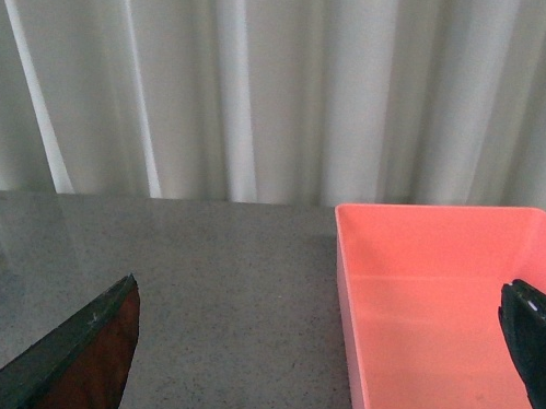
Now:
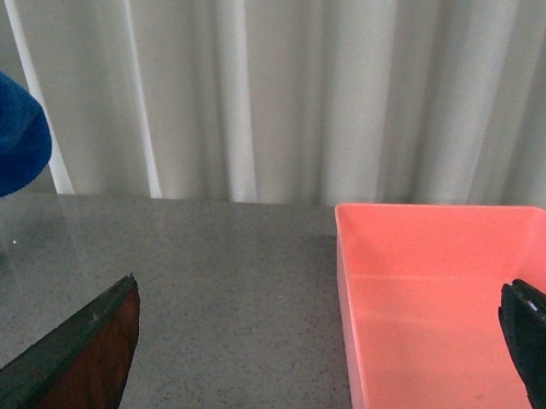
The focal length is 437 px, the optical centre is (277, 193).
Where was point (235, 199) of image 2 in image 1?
[235, 199]
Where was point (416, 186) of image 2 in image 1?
[416, 186]
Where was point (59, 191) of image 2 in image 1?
[59, 191]
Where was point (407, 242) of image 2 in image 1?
[407, 242]
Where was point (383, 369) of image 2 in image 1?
[383, 369]
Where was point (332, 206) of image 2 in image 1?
[332, 206]
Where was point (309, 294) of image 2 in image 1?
[309, 294]
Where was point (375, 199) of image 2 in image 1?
[375, 199]
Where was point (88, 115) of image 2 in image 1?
[88, 115]
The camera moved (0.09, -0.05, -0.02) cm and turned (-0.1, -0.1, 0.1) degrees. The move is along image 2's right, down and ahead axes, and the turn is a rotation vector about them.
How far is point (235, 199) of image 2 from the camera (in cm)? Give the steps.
Match in image 1: (235, 199)
Lens distortion: small
With the camera's turn undone = (235, 199) rotated by (0.1, 0.1, -0.1) degrees = (236, 198)
Parallax in x = 236 - 235 = 1 px, too small to triangulate
Estimated depth ≈ 73.9 cm
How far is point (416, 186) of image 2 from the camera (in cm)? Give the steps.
Match in image 1: (416, 186)
Lens distortion: small
With the camera's turn undone = (416, 186) rotated by (0.1, 0.1, -0.1) degrees = (417, 185)
Parallax in x = 417 - 416 = 1 px, too small to triangulate
Estimated depth ≈ 72.3 cm
